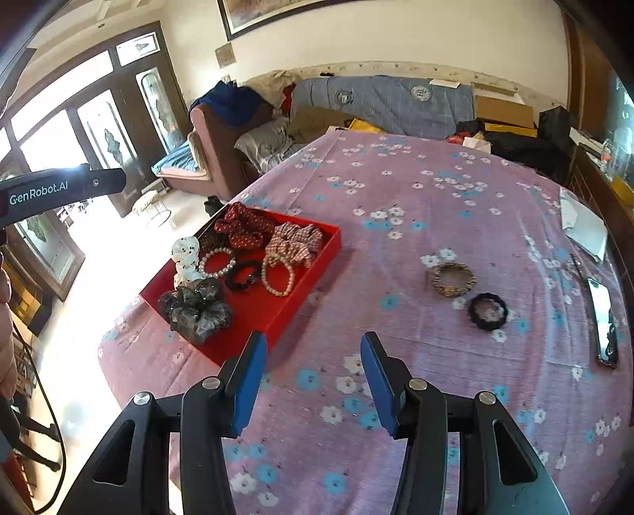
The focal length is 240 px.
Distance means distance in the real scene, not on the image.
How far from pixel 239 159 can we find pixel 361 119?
1.00 meters

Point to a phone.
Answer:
(604, 329)

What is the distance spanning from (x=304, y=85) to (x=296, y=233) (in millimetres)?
1969

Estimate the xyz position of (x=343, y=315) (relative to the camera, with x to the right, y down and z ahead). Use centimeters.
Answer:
(3.6, 5.0, 28.2)

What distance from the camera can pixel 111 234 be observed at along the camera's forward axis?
232.4 centimetres

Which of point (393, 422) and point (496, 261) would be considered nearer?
point (393, 422)

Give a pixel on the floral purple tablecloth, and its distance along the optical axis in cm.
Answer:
(396, 190), 43.2 cm

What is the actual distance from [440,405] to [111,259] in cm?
290.0

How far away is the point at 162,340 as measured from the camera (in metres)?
0.29

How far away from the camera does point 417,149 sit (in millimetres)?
551

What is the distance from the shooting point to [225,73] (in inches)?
80.03

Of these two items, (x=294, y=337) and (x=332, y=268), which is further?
(x=332, y=268)

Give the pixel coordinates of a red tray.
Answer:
[257, 313]

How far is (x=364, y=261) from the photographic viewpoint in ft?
1.08

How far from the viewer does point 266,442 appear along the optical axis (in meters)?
0.20

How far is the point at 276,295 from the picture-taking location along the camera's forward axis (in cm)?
31.3

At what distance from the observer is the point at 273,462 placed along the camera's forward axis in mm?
183

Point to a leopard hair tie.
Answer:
[436,279]

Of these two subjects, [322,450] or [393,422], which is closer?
[393,422]

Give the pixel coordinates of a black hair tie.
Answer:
(475, 313)

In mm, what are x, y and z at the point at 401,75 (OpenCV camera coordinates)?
(653, -1458, 1264)

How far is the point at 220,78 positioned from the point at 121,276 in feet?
8.31
